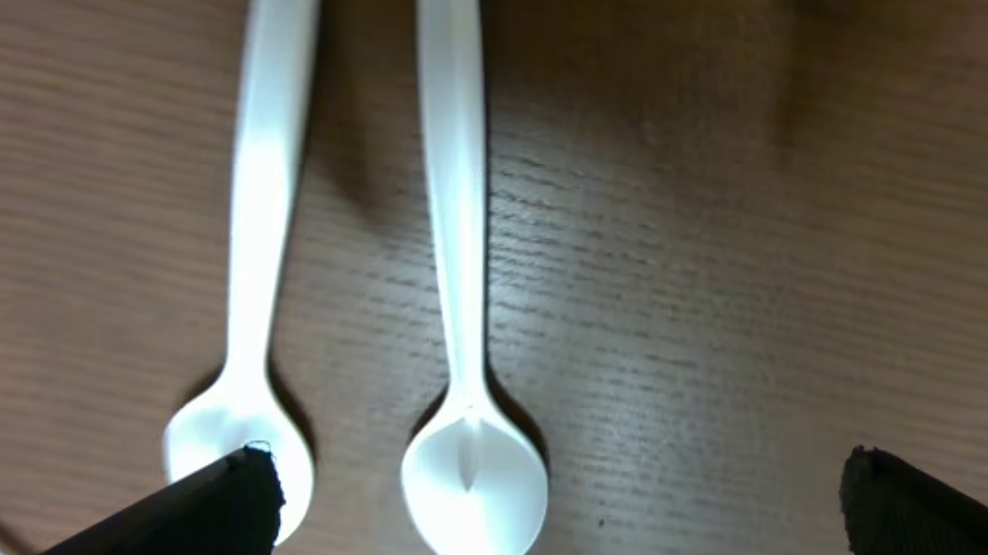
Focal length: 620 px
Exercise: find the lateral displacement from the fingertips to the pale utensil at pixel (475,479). 1.9 cm left.
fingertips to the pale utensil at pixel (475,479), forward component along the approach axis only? 4.6 cm.
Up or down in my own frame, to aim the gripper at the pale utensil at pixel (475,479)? Down.
